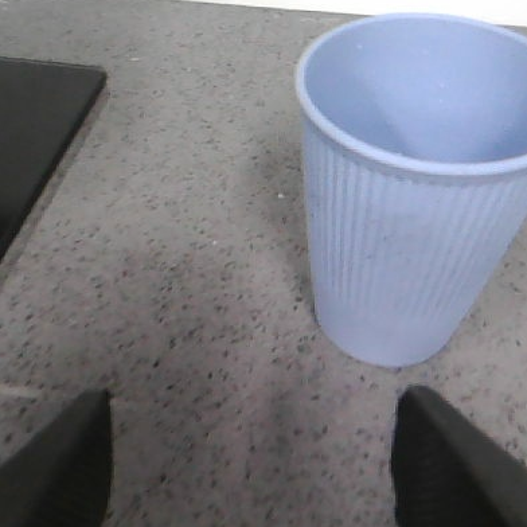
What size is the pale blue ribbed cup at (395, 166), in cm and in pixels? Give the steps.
Physical span ≈ 10.8 cm
Edge pixels: (314, 296), (485, 23)
Span in pixels = √((485 − 314)² + (296 − 23)²) = 322 px
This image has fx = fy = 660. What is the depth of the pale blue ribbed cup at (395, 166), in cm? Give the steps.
Depth = focal length × physical span ÷ span in pixels = 660 × 10.8 ÷ 322 = 22.1 cm
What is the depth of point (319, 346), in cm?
25.9
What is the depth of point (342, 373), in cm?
25.0
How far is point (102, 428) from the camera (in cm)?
10.0
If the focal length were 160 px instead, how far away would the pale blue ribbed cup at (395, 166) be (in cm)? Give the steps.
Depth = focal length × physical span ÷ span in pixels = 160 × 10.8 ÷ 322 = 5.4 cm
